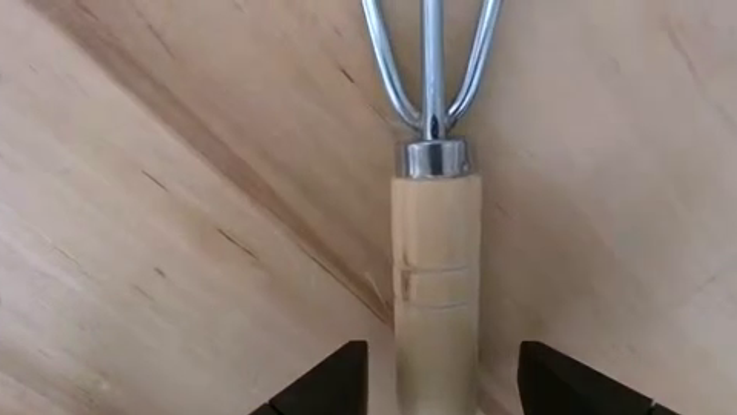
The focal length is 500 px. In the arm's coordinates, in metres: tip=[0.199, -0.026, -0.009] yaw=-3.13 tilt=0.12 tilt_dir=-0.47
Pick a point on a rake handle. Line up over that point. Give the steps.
Rake handle: pixel (432, 338)
Going straight down, the gripper lands at: (447, 367)
Offset right in the image: about -0.003 m
Offset up in the image: about 0.010 m
Image right, in the arm's axes = (cos(yaw), sin(yaw)) = (cos(-3.13), sin(-3.13)) = (-1.000, -0.012)
Image up, in the arm's axes = (-sin(yaw), cos(yaw)) = (0.012, -1.000)
Move = offset right * image right + offset up * image up = -0.003 * (-1.000, -0.012) + 0.010 * (0.012, -1.000) = (0.003, -0.010) m
Goal = tip + move = (0.199, -0.026) + (0.003, -0.010) = (0.202, -0.036) m
Distance to move = sqrt(0.003^2 + (-0.010)^2) = 0.010 m
Lined up already (within 0.02 m)? 0.010 < 0.02, so yes
